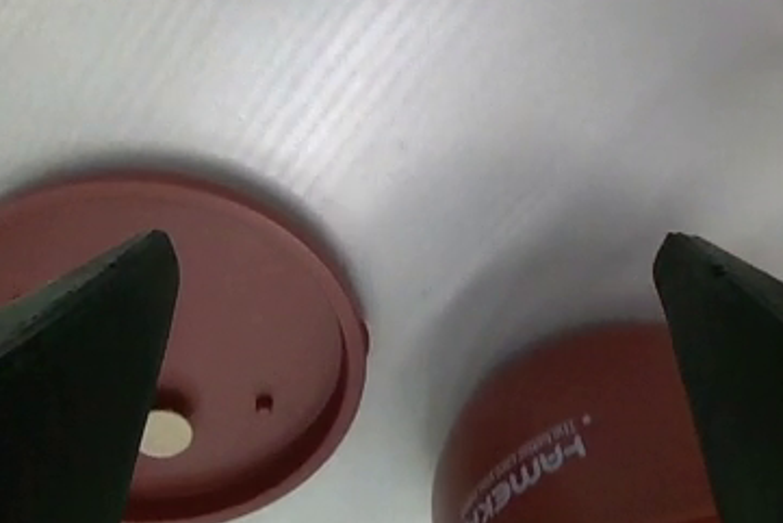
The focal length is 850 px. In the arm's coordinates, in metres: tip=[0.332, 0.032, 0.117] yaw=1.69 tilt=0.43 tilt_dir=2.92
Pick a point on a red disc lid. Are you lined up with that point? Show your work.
Red disc lid: at (263, 374)
Where the gripper would land: (370, 49)
Error right in the image ≈ -0.039 m
Error up in the image ≈ -0.118 m
Image right, in the arm's axes = (cos(yaw), sin(yaw)) = (cos(1.69), sin(1.69)) = (-0.119, 0.993)
Image up, in the arm's axes = (-sin(yaw), cos(yaw)) = (-0.993, -0.119)
Move = error right · image right + error up · image up = -0.039 · (-0.119, 0.993) + (-0.118) · (-0.993, -0.119) = (0.122, -0.025) m
Target = tip + move = (0.332, 0.032) + (0.122, -0.025) = (0.454, 0.007) m
Distance to move = √(0.122² + (-0.025)²) = 0.125 m
Lined up (within 0.02 m)? 0.125 ≥ 0.02, so no
